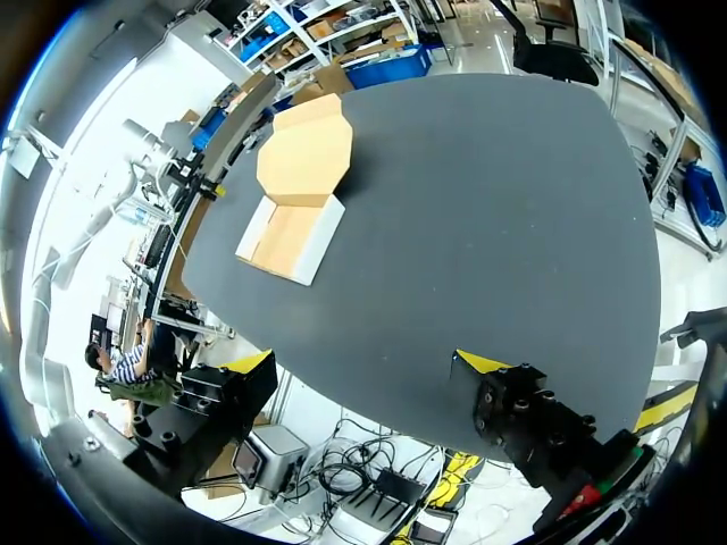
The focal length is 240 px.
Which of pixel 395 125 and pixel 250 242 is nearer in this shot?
pixel 395 125

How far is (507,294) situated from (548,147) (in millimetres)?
250

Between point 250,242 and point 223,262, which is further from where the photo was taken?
point 223,262

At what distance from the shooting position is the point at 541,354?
18.9 cm

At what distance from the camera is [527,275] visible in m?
0.223

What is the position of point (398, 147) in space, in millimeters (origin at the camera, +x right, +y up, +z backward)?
(57, 224, -381)

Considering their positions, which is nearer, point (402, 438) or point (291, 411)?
point (402, 438)

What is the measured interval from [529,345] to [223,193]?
29.99 inches

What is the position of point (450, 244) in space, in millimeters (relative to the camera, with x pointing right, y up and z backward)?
(103, 35, -280)

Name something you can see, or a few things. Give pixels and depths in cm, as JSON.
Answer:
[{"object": "box", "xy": [290, 233], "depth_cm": 42.7}]

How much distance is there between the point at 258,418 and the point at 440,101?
1617 mm

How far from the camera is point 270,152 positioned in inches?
16.71

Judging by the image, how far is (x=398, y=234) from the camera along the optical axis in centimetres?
31.9

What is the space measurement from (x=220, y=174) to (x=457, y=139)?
2448mm

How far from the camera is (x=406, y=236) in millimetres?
313

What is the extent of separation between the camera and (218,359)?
160.3 centimetres

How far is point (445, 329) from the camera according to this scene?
9.83 inches

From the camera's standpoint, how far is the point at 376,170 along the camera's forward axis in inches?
15.04
